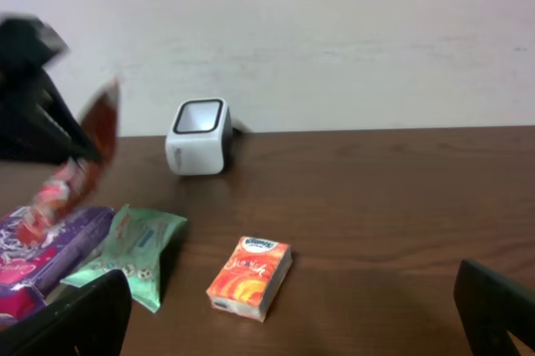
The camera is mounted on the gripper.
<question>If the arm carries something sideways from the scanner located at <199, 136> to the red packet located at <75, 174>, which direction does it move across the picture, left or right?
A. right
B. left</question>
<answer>B. left</answer>
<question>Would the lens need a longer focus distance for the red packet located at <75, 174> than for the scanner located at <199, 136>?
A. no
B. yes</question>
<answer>A. no</answer>
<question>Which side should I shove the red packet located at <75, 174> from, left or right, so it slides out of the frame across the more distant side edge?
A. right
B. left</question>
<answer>B. left</answer>
